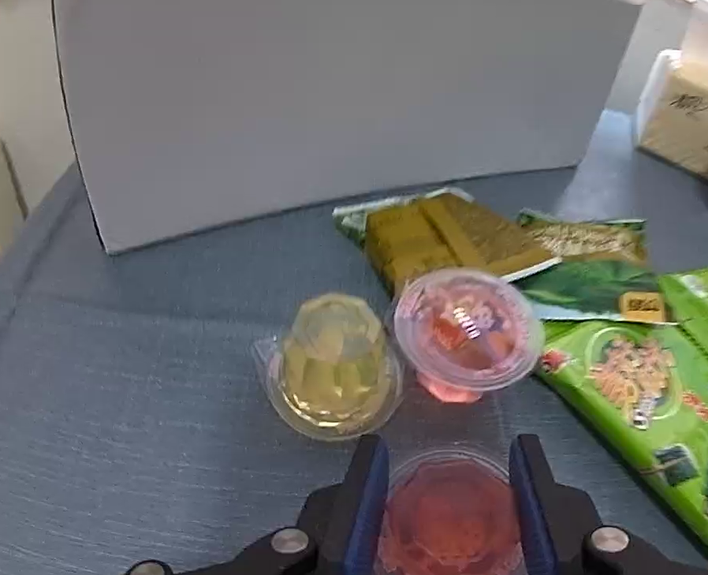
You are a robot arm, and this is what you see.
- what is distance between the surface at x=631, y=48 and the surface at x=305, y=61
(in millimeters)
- 428 mm
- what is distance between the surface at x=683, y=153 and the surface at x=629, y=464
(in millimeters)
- 283 mm
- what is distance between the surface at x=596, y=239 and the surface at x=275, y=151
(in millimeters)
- 148 mm
